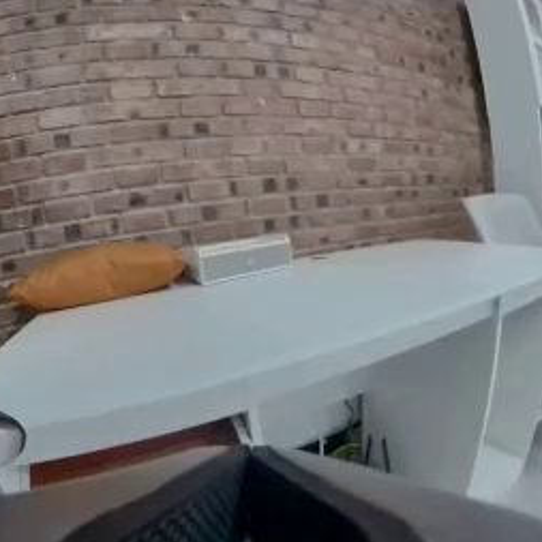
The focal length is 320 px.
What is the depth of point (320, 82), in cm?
92.0
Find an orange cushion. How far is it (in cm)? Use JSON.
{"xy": [110, 271], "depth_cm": 64.0}
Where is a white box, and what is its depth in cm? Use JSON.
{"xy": [211, 264], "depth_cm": 70.9}
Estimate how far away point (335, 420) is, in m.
1.088
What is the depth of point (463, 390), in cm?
64.8
